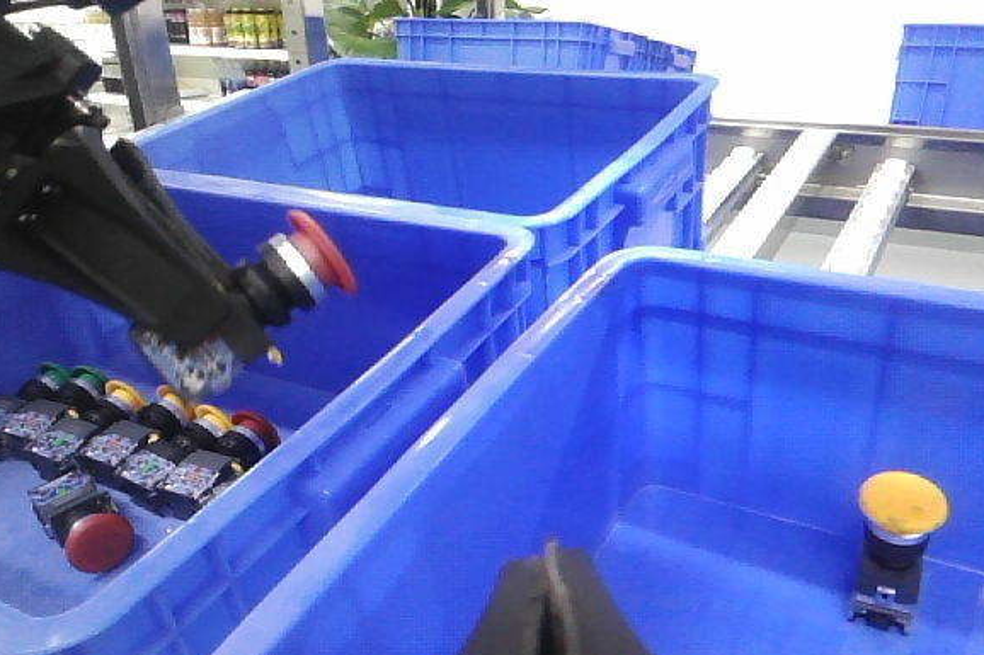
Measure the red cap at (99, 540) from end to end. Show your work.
Real span ≈ 3.5 cm
Endpoints: (99, 514), (99, 572)
Span in pixels = 572 - 514 = 58 px
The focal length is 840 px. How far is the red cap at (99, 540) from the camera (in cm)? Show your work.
Distance = focal length × real span / span in pixels = 840 × 3.5 / 58 = 50.7 cm
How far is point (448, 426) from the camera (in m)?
0.330
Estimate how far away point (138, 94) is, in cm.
124.4
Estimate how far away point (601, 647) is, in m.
0.087
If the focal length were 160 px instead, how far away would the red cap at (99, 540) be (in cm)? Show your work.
Distance = focal length × real span / span in pixels = 160 × 3.5 / 58 = 9.7 cm
